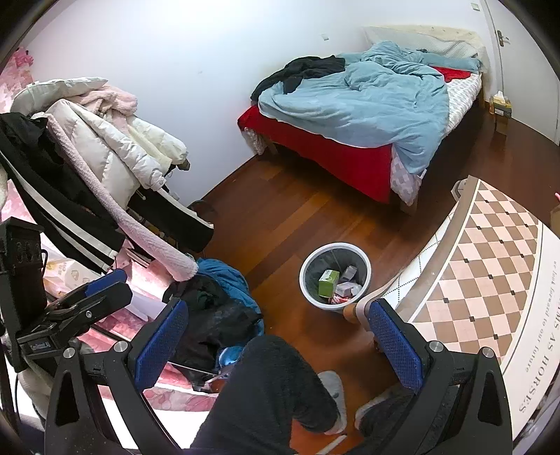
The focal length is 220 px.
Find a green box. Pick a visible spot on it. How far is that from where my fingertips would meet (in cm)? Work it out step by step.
Where the fingertips would meet: pixel (280, 297), depth ~ 12.9 cm
Green box: pixel (329, 278), depth ~ 79.8 cm
Ahead = object depth - fingertip depth = 79.8 - 12.9 = 66.9 cm
Right of the fingertips ~ 19.2 cm
Down from the fingertips ~ 11.9 cm
Total distance = sqrt(ahead**2 + right**2 + down**2) = sqrt(66.9**2 + 19.2**2 + 11.9**2) = 70.6 cm
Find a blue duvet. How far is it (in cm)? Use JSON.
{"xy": [387, 98], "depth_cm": 72.5}
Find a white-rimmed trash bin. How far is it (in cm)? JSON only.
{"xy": [335, 256], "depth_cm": 80.7}
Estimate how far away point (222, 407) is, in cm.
32.5
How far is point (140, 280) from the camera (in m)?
1.042
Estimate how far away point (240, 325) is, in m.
0.783
